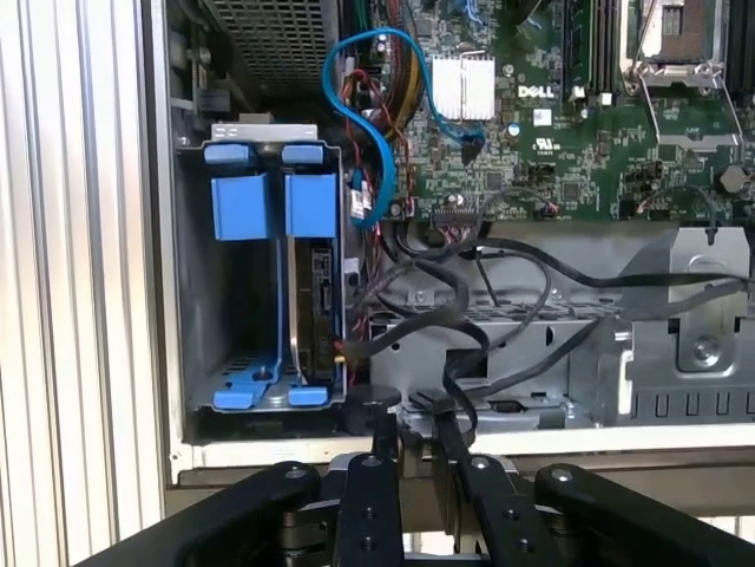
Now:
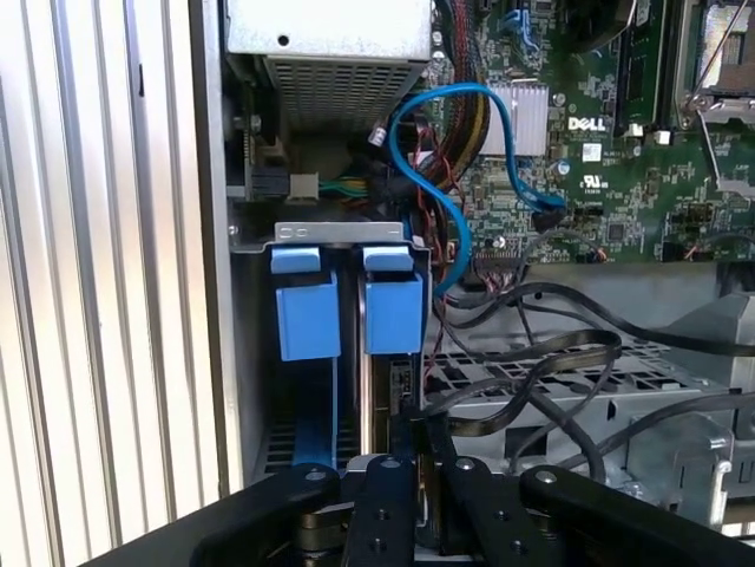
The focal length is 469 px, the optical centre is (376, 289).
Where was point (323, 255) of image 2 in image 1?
[254, 155]
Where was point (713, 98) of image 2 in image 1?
[656, 66]
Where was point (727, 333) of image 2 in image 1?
[663, 266]
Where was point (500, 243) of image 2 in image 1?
[458, 200]
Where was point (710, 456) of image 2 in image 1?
[617, 350]
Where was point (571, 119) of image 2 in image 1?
[521, 88]
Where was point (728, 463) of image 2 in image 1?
[630, 353]
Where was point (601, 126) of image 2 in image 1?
[549, 94]
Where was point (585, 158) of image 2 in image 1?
[536, 123]
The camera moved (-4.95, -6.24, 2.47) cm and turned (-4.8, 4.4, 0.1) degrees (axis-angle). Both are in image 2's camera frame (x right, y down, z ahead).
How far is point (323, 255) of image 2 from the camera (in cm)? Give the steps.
Match in image 1: (254, 155)
Lens distortion: small
Corrected for the turn = (254, 155) rotated by (4.8, -4.4, -0.1) degrees = (210, 108)
Parallax in y = 108 - 255 = -147 px
Pixels from centre = 108 - 289 = -181 px
Depth = (focal length * move down - pixels from centre * move ahead) / parallax = (469 * (-6.24) - (-181) * 2.47) / (-147) = (-2926.56 - (-447.07)) / (-147) = -2479.49 / (-147) = 16.9 cm
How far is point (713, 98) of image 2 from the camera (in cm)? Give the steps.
Match in image 1: (656, 66)
Lens distortion: small
Corrected for the turn = (656, 66) rotated by (4.8, -4.4, -0.1) degrees = (620, 26)
Parallax in x = 620 - 713 = -93 px
Pixels from centre = 620 - 376 = 244 px
Depth = (focal length * move right - pixels from centre * move ahead) / parallax = (469 * (-4.95) - 244 * 2.47) / (-93) = (-2321.55 - 602.68) / (-93) = -2924.23 / (-93) = 31.4 cm
